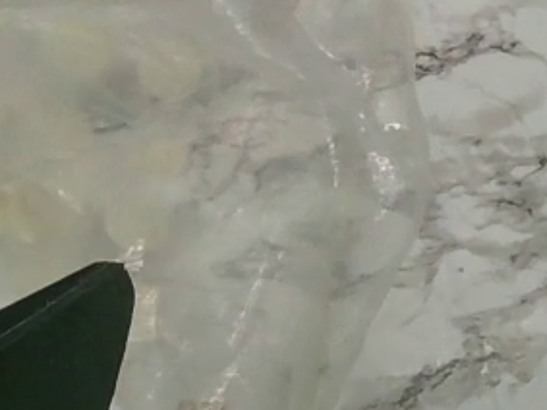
What's the camera depth reading for the crumpled bag located at (x=180, y=153) (centimetres)? Roughly is fine.
Answer: I'd estimate 37 cm.
Can you measure the crumpled bag located at (x=180, y=153) to point (x=244, y=20) (centimetres)? Roughly is fine.
Answer: roughly 8 cm
Give the depth of point (x=424, y=74) relative to the camera. I need it in centimetres. Roughly is fine.
Answer: The camera is 39 cm from point (x=424, y=74).
In this image, is point (x=420, y=395) over 80 cm away from the camera? Yes or no?
Answer: no
what is distance of point (x=16, y=204) to the camera
I need it in centimetres. Roughly is fine.
Answer: 36 cm from the camera.
What's the distance from my viewpoint to point (x=389, y=227) (centimetres)? Roughly is fine.
Answer: About 37 cm from the camera.
